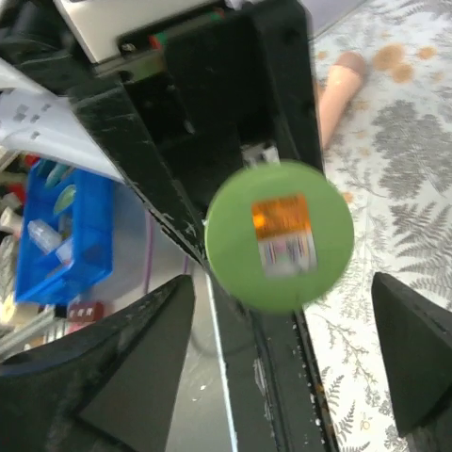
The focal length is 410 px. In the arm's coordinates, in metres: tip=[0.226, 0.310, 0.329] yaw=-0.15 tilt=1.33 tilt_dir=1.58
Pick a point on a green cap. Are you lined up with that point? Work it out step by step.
Green cap: pixel (279, 220)
Going straight down, the gripper lands at: (282, 280)
Gap right in the image ≈ 0.007 m
Gap up in the image ≈ 0.017 m
Image right, in the arm's axes = (cos(yaw), sin(yaw)) = (cos(-0.15), sin(-0.15)) = (0.989, -0.149)
Image up, in the arm's axes = (-sin(yaw), cos(yaw)) = (0.149, 0.989)
Move = gap right × image right + gap up × image up = 0.007 × (0.989, -0.149) + 0.017 × (0.149, 0.989) = (0.009, 0.016) m
Target = tip + move = (0.226, 0.310) + (0.009, 0.016) = (0.235, 0.326) m
Distance to move = √(0.009² + 0.016²) = 0.018 m
Lined up (within 0.02 m)? 0.018 < 0.02, so yes
